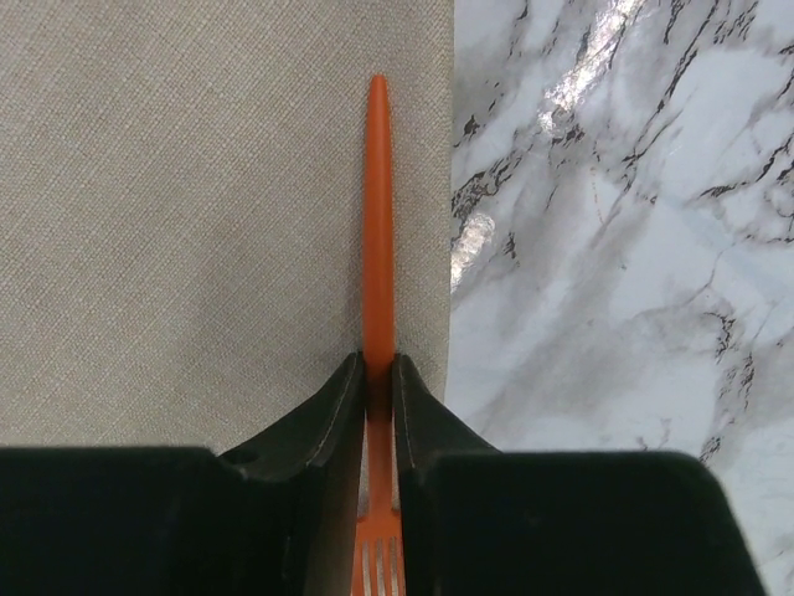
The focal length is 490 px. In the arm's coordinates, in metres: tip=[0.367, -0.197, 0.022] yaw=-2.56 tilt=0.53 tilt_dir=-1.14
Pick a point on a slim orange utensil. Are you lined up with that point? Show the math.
Slim orange utensil: pixel (379, 530)
Where the gripper would land: (379, 365)
Error right in the picture: about -0.002 m
Error up in the picture: about -0.060 m
Picture right, in the arm's axes = (cos(yaw), sin(yaw)) = (cos(-2.56), sin(-2.56)) = (-0.836, -0.549)
Picture up, in the arm's axes = (-sin(yaw), cos(yaw)) = (0.549, -0.836)
Move = error right * picture right + error up * picture up = -0.002 * (-0.836, -0.549) + (-0.060) * (0.549, -0.836) = (-0.031, 0.051) m
Target = tip + move = (0.367, -0.197) + (-0.031, 0.051) = (0.336, -0.146) m
Length of the move = sqrt((-0.031)^2 + 0.051^2) = 0.060 m
Lined up (within 0.02 m)? 0.060 >= 0.02, so no
